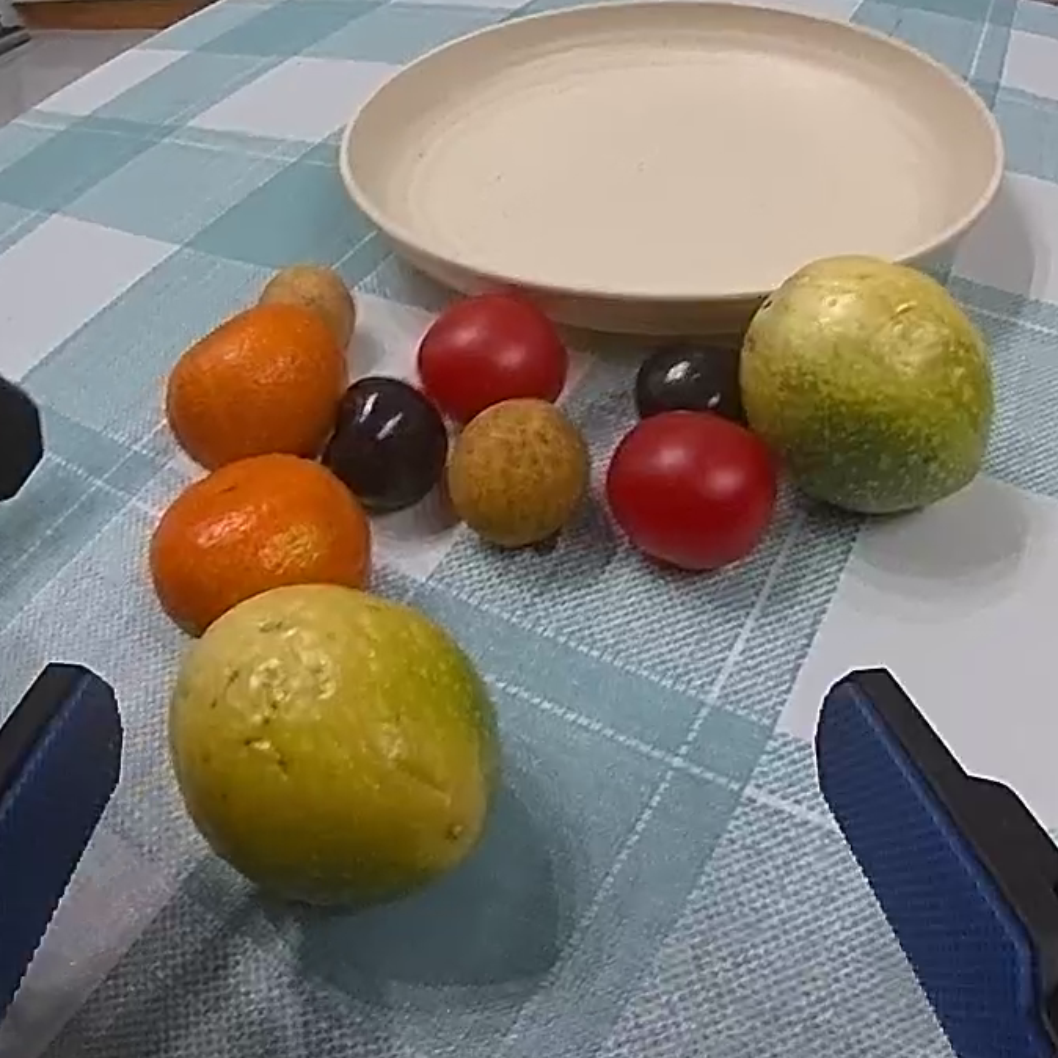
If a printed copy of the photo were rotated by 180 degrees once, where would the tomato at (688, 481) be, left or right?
left

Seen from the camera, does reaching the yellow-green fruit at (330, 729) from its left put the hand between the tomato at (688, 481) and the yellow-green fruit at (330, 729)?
no

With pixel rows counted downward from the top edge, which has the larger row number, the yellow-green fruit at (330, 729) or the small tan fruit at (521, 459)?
the yellow-green fruit

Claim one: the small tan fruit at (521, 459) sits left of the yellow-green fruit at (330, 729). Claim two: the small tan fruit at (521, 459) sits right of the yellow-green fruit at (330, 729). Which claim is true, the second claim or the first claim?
the second claim

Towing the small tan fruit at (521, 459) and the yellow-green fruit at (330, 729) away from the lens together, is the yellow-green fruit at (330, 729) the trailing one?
yes

